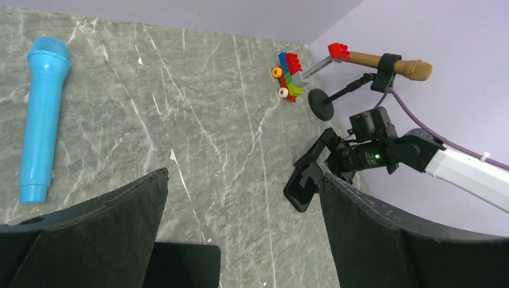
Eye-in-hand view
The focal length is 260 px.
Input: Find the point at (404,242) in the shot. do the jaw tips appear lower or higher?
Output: Higher.
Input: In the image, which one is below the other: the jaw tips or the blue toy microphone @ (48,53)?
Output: The jaw tips.
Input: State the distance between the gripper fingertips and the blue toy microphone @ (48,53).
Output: 377 mm.
